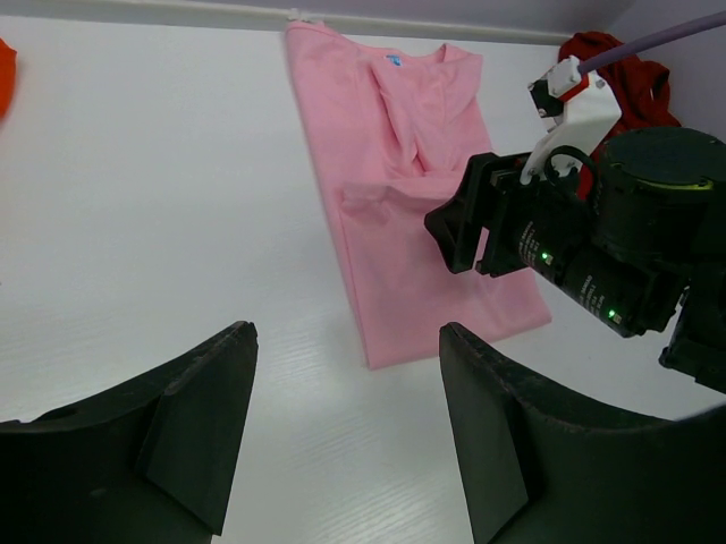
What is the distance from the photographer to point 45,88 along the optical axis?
377 mm

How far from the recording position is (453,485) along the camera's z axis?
0.401 m

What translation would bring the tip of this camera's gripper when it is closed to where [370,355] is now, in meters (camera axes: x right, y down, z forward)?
(0.010, 0.054, 0.258)

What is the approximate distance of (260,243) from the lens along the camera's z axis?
0.405 meters

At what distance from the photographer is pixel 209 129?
423 millimetres

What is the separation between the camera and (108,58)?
407mm

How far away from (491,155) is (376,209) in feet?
0.546

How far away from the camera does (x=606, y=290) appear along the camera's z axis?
26.7 cm

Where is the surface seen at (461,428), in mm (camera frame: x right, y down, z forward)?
(25, 39, 116)

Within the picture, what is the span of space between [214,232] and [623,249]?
1.032ft

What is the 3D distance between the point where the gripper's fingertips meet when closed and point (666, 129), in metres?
0.210

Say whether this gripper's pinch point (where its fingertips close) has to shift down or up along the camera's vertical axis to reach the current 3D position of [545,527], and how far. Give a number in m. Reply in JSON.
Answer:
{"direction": "down", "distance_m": 0.023}

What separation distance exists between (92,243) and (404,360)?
28.4cm

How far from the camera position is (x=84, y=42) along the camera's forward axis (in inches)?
15.89

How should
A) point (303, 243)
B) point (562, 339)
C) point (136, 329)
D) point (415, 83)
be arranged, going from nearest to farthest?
point (136, 329) → point (303, 243) → point (562, 339) → point (415, 83)

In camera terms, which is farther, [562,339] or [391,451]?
[562,339]

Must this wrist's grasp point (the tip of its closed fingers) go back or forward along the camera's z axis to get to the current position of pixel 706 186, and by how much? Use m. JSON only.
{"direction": "forward", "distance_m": 0.056}

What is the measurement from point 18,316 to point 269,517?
23.6cm

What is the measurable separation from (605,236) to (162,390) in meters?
0.238

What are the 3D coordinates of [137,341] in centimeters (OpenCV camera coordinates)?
(-17.7, 4.9, 34.1)

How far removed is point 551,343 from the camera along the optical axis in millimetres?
498

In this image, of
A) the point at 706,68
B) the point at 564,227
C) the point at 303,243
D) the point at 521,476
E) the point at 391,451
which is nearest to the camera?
the point at 521,476

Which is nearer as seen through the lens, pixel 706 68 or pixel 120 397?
pixel 120 397

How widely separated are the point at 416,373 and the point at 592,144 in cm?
24.4

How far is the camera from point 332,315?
0.409 meters

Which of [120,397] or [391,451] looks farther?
[391,451]

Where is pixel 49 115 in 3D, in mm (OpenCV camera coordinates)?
(-268, -138, 371)
